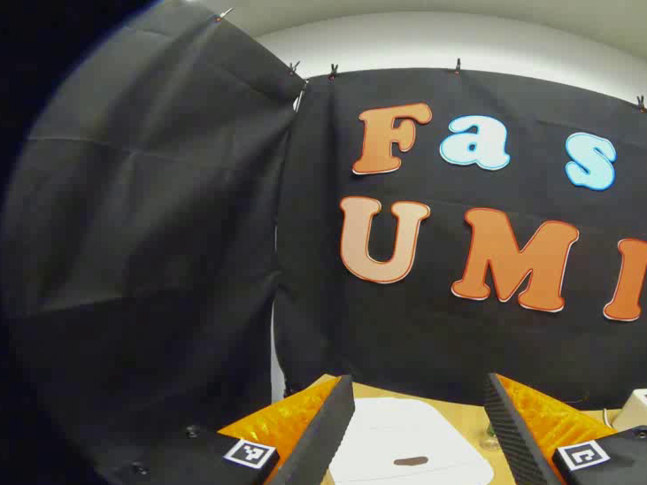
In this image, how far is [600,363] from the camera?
1.574 feet

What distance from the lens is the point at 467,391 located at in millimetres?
718

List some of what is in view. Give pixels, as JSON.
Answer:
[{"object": "white rice cooker", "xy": [406, 465]}]

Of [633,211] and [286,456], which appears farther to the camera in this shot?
[633,211]

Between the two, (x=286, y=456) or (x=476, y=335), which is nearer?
(x=286, y=456)

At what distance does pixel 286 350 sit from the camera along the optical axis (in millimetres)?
1119

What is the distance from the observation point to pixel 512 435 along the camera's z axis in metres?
0.07

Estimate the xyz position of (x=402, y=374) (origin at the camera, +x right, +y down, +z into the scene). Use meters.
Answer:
(0.244, 0.519, 0.851)

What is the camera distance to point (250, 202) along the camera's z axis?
100.8cm

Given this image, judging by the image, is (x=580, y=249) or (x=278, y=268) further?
(x=278, y=268)

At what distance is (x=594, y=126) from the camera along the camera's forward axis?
1.783 feet

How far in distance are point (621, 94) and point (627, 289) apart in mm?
913

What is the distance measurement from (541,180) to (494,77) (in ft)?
1.67

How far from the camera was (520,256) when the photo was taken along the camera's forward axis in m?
0.67

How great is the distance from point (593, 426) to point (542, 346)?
2.734 feet

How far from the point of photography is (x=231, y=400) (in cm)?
90.2

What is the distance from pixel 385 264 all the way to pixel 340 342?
39.9 cm

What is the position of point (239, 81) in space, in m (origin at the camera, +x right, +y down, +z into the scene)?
(-0.364, -0.642, 0.839)
